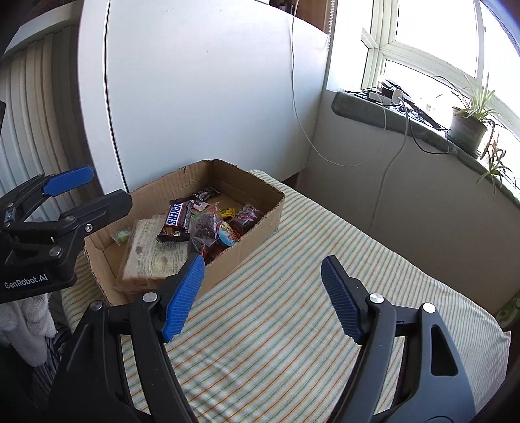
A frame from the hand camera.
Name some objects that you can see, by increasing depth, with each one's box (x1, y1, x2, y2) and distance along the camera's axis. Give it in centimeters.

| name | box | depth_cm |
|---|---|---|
| beige wrapped package | [116, 215, 188, 293] | 18.5 |
| dark candy wrapper | [156, 200, 193, 242] | 21.3 |
| Snickers candy bar | [164, 201, 193, 229] | 22.2 |
| dark candy wrapper | [229, 204, 263, 236] | 26.6 |
| dark candy wrapper | [194, 187, 221, 202] | 33.5 |
| brown cardboard box | [85, 160, 284, 305] | 33.8 |
| white power adapter | [391, 89, 403, 104] | 44.6 |

